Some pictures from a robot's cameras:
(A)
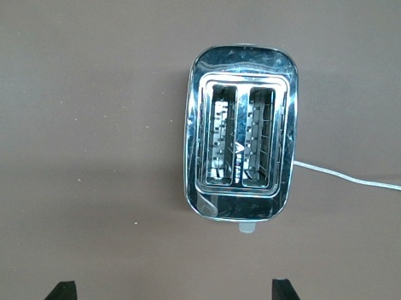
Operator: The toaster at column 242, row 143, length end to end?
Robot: 24.4 cm
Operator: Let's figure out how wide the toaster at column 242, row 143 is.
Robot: 15.1 cm
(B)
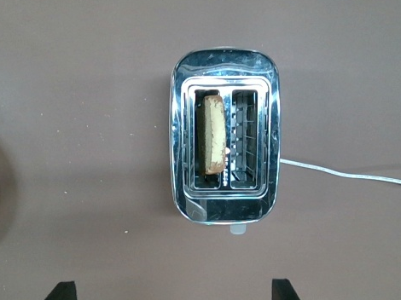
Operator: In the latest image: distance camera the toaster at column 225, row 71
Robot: 44.1 cm
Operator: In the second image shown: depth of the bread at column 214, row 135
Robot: 41.1 cm
